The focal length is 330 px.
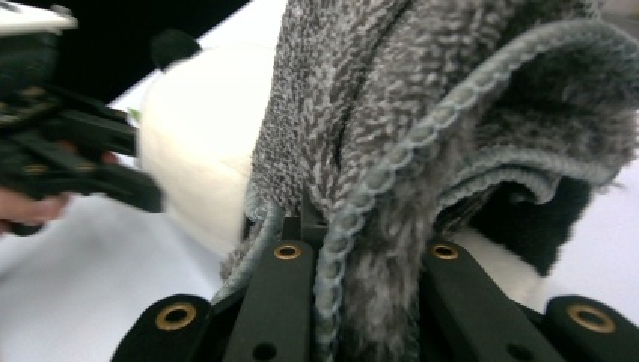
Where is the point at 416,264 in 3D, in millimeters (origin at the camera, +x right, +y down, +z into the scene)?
(20, 17, 68)

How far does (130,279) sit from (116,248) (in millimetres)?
44

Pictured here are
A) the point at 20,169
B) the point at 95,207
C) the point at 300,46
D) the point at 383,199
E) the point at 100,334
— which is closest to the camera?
the point at 383,199

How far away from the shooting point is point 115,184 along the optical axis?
0.192 meters

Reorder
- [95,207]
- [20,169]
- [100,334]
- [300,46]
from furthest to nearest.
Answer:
[95,207] > [100,334] > [20,169] > [300,46]

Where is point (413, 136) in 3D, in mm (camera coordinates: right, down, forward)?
(18, -8, 63)

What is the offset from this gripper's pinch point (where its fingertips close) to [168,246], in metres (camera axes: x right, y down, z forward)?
(-0.146, 0.054, 0.185)

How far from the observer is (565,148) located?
0.079 meters

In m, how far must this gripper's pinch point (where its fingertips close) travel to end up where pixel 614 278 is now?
0.190

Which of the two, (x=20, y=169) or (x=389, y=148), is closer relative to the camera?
(x=389, y=148)

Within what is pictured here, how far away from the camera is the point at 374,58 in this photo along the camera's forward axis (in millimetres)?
73

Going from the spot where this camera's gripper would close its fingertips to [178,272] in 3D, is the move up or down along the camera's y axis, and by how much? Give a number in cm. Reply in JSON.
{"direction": "down", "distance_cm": 7.2}

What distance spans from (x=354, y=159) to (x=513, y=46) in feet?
0.121

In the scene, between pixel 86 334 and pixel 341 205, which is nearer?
pixel 341 205

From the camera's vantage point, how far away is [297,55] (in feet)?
0.301

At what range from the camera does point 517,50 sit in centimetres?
6.1

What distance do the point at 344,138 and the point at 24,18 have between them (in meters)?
0.212

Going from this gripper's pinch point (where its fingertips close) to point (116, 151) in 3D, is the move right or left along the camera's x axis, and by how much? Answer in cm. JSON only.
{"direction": "left", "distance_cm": 15.0}

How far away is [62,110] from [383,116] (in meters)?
0.241

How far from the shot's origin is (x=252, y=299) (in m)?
0.061

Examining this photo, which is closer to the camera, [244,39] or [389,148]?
[389,148]

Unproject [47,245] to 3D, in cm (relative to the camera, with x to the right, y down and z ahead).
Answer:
(-28.5, 6.8, 34.1)

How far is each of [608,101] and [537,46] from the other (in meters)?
0.032

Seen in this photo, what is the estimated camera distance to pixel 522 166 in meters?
0.083

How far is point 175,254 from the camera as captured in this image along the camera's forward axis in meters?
0.290

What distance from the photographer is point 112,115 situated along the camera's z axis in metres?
0.236
